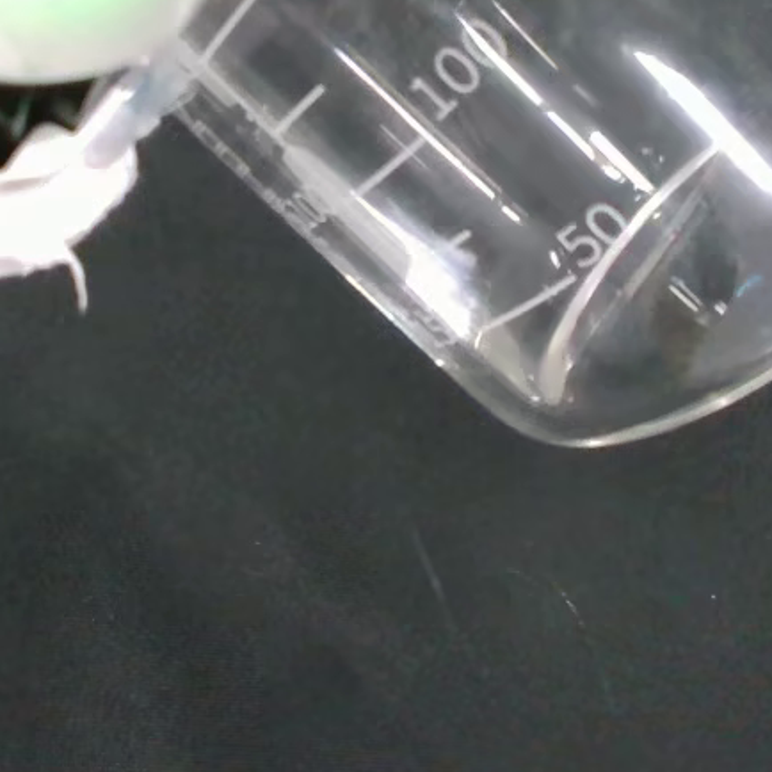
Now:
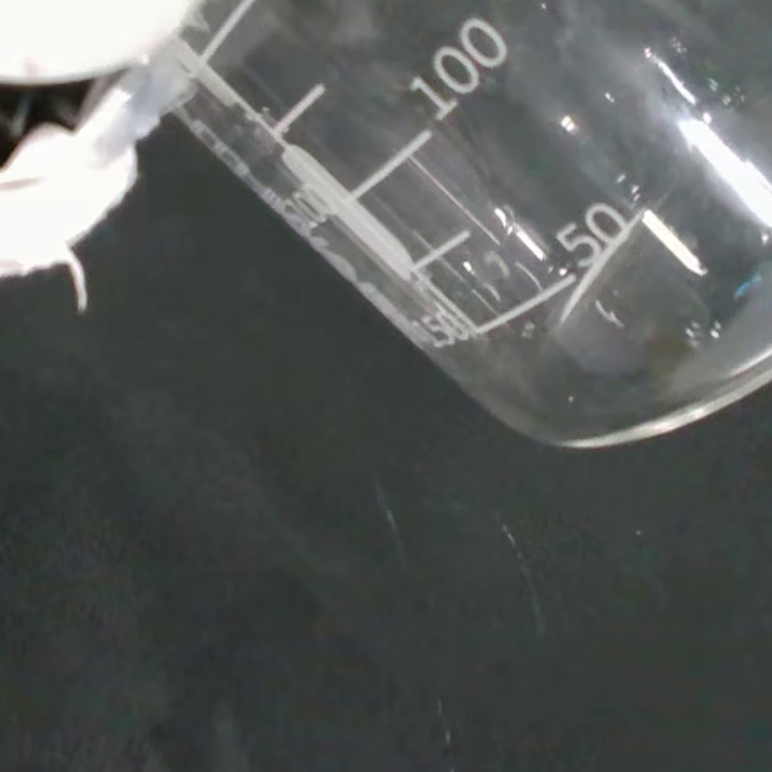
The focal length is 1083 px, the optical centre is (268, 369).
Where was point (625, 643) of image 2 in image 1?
[709, 722]
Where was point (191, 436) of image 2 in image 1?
[214, 498]
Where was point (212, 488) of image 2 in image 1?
[238, 553]
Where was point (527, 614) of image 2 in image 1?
[595, 691]
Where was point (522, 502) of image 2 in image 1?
[580, 565]
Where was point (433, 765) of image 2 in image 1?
out of view
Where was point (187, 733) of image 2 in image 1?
out of view
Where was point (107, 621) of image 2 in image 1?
[127, 702]
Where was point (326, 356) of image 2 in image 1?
[356, 411]
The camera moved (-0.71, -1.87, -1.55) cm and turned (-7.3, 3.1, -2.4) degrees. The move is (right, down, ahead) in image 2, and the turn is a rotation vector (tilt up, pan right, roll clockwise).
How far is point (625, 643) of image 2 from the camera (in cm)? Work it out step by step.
Same point in image 1: (709, 722)
Lens distortion: small
Without the rotation = (709, 722) rotated by (7.3, -3.1, 2.4) degrees = (617, 585)
Disparity in y = 585 - 643 = -58 px
Pixels from centre = 585 - 369 = 216 px
Depth = (focal length * move down - pixels from centre * move ahead) / disparity = (1083 * (-1.87) - 216 * (-1.55)) / (-58) = (-2025.21 - (-334.8)) / (-58) = -1690.41 / (-58) = 29.1 cm
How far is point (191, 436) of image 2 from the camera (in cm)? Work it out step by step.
Same point in image 1: (214, 498)
Lens distortion: small
Without the rotation = (214, 498) rotated by (7.3, -3.1, 2.4) degrees = (153, 356)
Disparity in y = 356 - 436 = -80 px
Pixels from centre = 356 - 369 = -13 px
Depth = (focal length * move down - pixels from centre * move ahead) / disparity = (1083 * (-1.87) - (-13) * (-1.55)) / (-80) = (-2025.21 - 20.15) / (-80) = -2045.36 / (-80) = 25.6 cm
